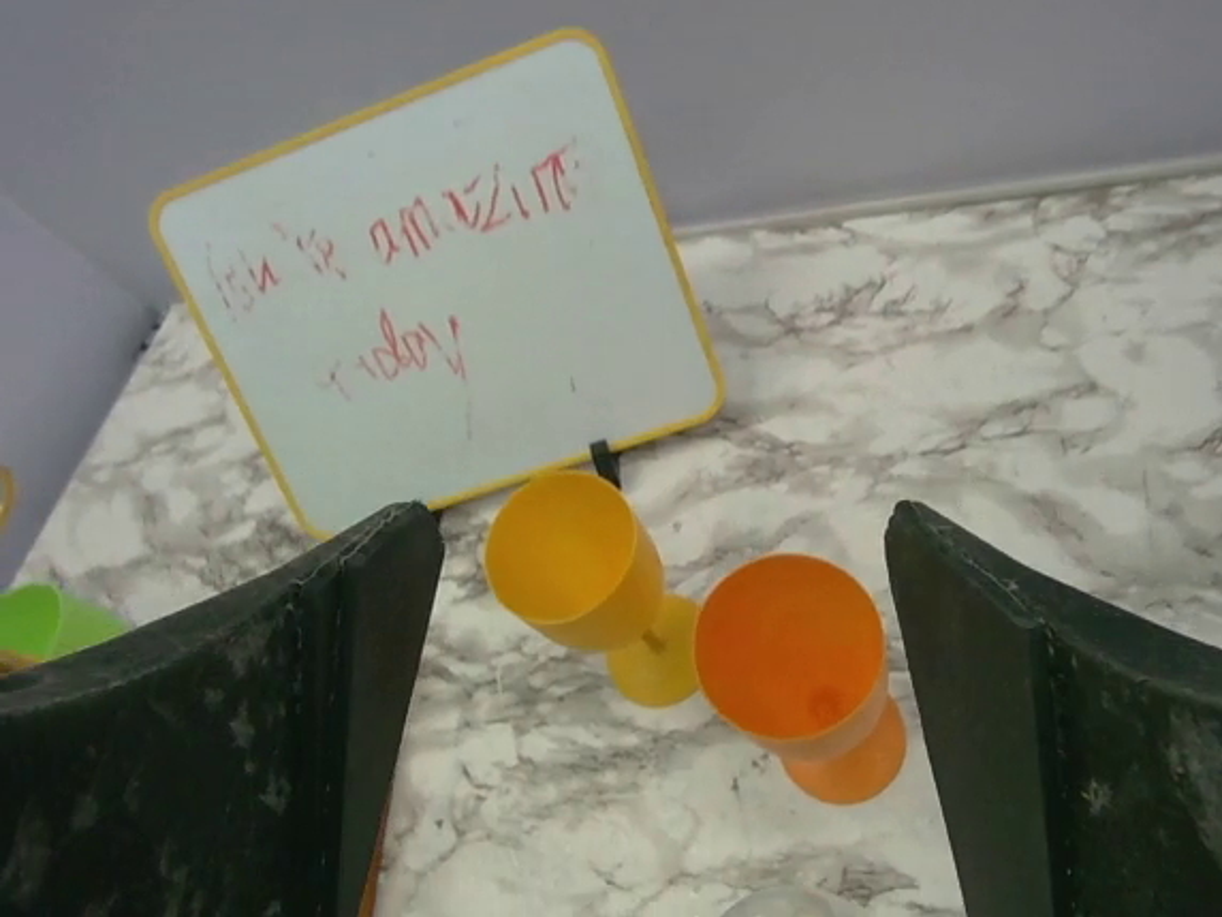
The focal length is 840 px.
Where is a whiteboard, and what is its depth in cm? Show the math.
Pixel: (439, 293)
Edge pixels: (225, 372), (663, 214)
Apparent span = √((663 - 225)² + (372 - 214)²) = 466 px
Actual span ≈ 34.5 cm
Distance = focal length × actual span / apparent span = 840 × 34.5 / 466 = 62.2 cm
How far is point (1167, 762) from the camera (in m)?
0.060
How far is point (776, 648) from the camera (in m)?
0.415
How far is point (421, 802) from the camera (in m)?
0.537
